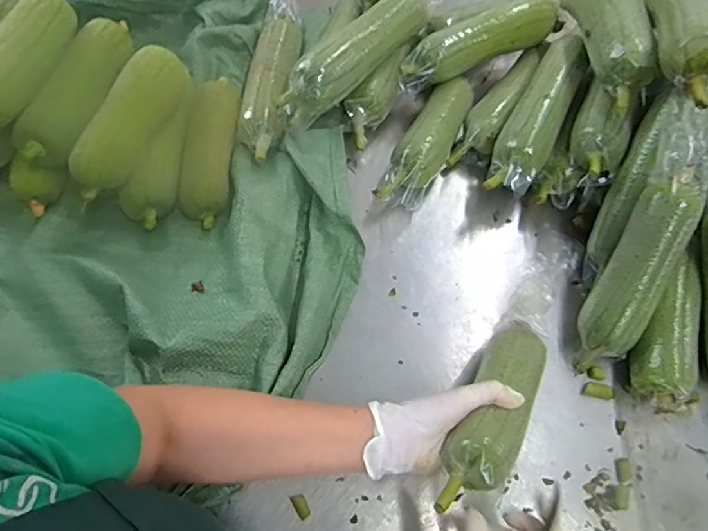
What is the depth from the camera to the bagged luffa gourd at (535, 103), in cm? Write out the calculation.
Opposite edges: (574, 24), (492, 187)
True size across the line of sight ≈ 22.5 cm
Size in the image = √((574 - 492)² + (187 - 24)²) = 182 px
Focal length ≈ 500 px
Depth = focal length · true size / size in the image = 500 · 22.5 / 182 = 61.8 cm
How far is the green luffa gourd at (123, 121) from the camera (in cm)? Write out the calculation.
Opposite edges: (174, 53), (81, 193)
True size across the line of sight ≈ 19.3 cm
Size in the image = √((174 - 81)² + (193 - 53)²) = 168 px
Depth = focal length · true size / size in the image = 500 · 19.3 / 168 = 57.4 cm
